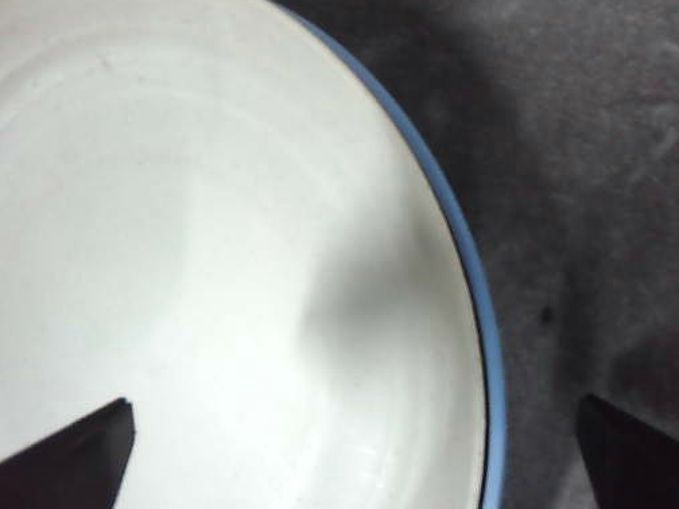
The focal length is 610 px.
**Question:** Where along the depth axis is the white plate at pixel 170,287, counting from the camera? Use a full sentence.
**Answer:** The white plate at pixel 170,287 appears at a camera distance of 6.8 inches.

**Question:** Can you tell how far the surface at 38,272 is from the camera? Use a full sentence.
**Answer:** The surface at 38,272 sits 7.6 inches from the camera.

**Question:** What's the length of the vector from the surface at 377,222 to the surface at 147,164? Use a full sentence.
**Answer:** Going straight from the surface at 377,222 to the surface at 147,164 covers 3.0 inches.

